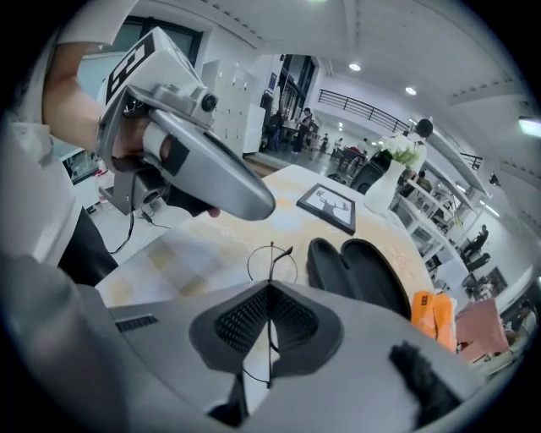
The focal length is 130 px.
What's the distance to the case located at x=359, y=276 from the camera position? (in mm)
Estimated at 172 mm.

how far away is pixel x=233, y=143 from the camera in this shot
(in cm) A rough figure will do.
218 cm.

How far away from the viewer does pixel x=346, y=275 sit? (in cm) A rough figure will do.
Roughly 16 cm from the viewpoint.

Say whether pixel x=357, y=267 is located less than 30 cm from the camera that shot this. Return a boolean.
true

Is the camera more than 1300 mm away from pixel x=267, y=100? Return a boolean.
true

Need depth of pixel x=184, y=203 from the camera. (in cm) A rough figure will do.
About 12 cm.

